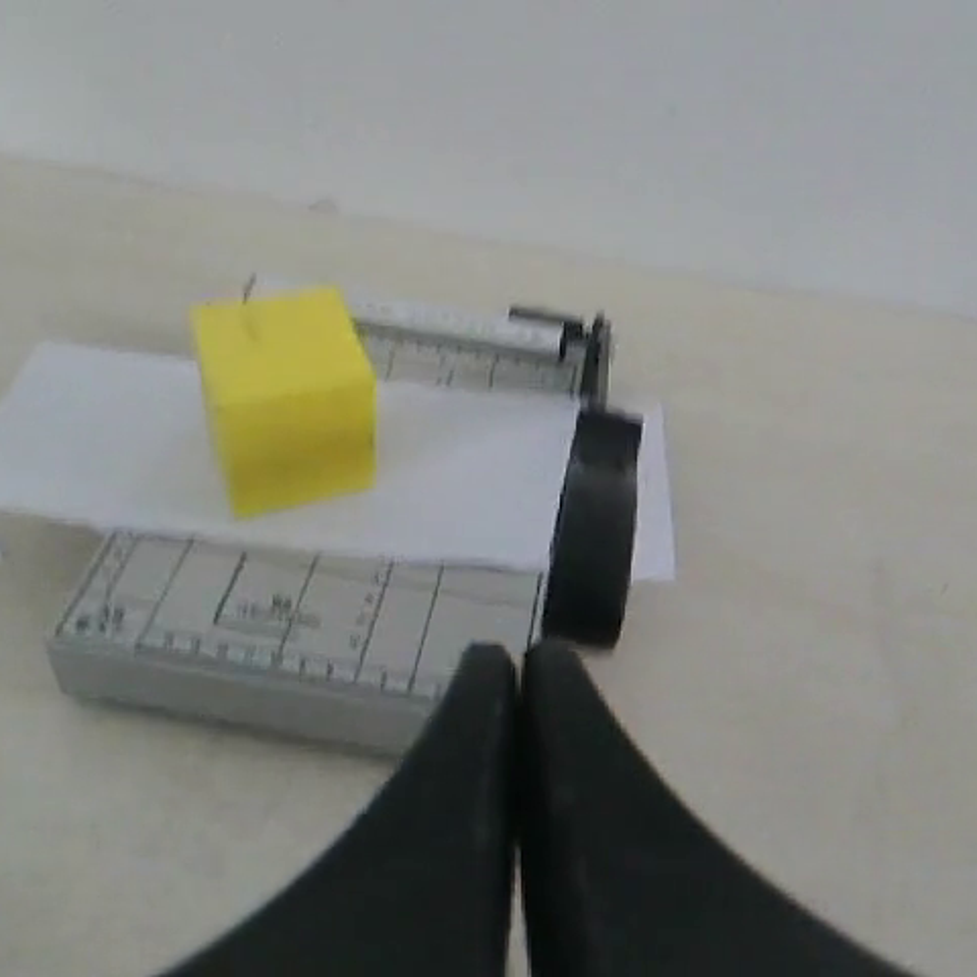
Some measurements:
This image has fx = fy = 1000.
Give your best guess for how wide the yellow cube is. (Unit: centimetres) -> 6.4 cm
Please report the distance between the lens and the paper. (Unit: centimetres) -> 43.6 cm
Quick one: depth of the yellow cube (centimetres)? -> 38.2 cm
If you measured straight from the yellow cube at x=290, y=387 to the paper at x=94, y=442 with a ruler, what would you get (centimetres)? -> 11.2 cm
